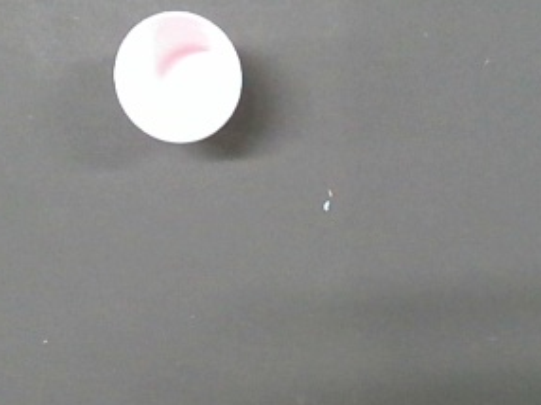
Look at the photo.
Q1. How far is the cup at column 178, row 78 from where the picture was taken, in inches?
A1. 19.5in

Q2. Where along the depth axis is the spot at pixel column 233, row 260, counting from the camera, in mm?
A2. 550mm

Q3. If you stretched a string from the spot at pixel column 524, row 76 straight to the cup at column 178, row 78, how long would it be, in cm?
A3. 24.3cm

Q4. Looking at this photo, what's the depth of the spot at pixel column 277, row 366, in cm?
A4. 56.0cm

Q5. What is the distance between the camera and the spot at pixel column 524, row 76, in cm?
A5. 53.2cm

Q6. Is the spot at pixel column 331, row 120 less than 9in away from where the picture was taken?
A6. Nope

